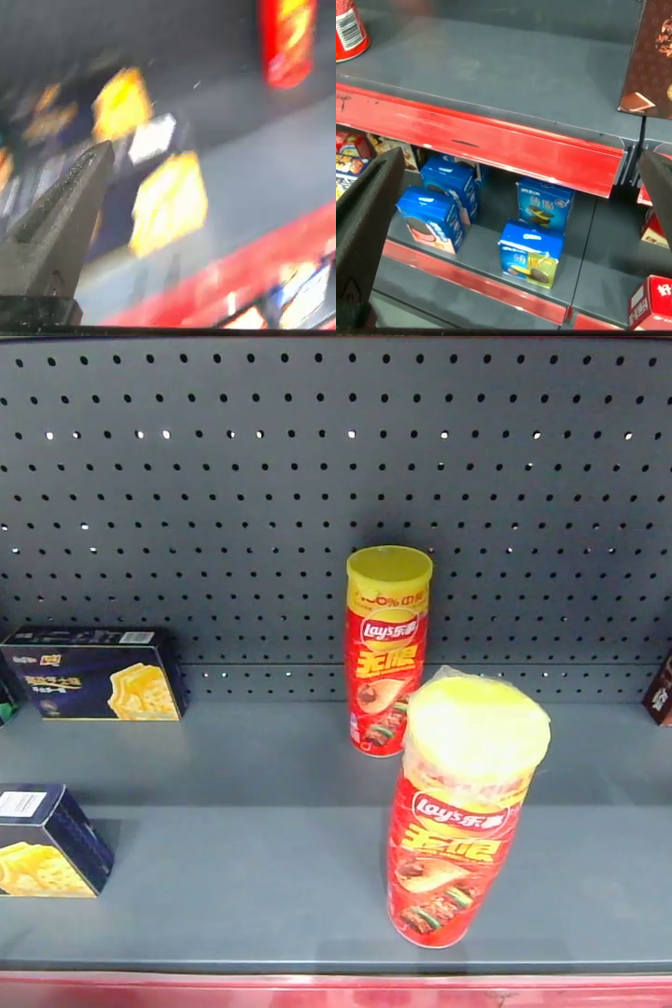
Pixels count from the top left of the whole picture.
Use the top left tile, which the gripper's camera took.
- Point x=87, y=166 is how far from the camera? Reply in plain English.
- Close to 0.111 metres.
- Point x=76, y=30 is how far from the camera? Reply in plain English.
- Close to 0.422 metres.
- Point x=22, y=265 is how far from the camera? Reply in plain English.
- Close to 0.077 metres.
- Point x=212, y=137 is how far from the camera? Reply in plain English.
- Close to 0.412 metres.
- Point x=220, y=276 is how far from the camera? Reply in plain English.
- Close to 0.274 metres.
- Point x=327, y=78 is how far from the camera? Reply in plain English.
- Close to 0.461 metres.
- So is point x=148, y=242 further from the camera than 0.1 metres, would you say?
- Yes.
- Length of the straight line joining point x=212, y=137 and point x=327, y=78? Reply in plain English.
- Just about 0.225 metres.
